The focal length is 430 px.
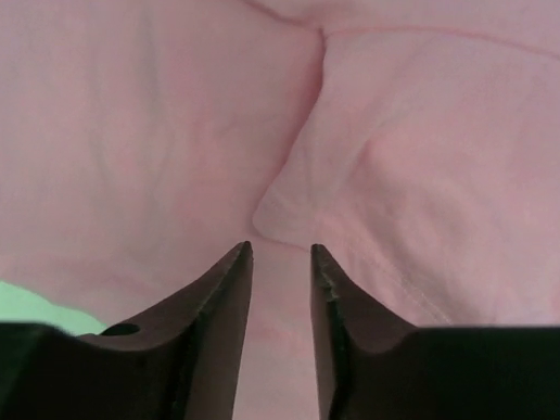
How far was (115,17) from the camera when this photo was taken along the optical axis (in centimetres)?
20.7

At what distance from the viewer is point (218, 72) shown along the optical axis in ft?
0.686

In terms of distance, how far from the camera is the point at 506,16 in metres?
0.192

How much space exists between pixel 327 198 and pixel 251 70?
74mm

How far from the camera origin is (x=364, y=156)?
214 millimetres

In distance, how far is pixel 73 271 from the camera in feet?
0.798

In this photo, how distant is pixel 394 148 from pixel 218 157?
8.9cm

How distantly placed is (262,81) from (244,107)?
15mm

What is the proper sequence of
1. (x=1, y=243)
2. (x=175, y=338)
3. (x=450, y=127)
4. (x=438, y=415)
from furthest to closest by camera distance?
1. (x=1, y=243)
2. (x=450, y=127)
3. (x=175, y=338)
4. (x=438, y=415)

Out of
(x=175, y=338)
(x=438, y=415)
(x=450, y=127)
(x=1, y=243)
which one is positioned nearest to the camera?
(x=438, y=415)

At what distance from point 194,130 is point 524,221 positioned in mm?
176

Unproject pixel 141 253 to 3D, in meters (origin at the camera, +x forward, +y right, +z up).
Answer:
(0.237, -0.076, -0.024)

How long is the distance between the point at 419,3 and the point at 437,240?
0.117 metres

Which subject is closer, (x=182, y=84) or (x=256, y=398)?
(x=182, y=84)

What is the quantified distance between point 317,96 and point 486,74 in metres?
0.082

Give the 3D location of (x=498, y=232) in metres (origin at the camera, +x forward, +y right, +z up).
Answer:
(0.217, 0.114, -0.012)

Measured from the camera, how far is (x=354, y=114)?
20.9 centimetres

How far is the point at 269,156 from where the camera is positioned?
21.7 centimetres

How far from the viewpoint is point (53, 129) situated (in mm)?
224

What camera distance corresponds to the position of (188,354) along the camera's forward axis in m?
0.076

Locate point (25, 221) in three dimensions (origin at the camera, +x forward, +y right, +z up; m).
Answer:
(0.238, -0.140, -0.007)

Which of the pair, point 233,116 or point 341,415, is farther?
point 233,116

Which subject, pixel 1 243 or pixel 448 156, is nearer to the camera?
pixel 448 156
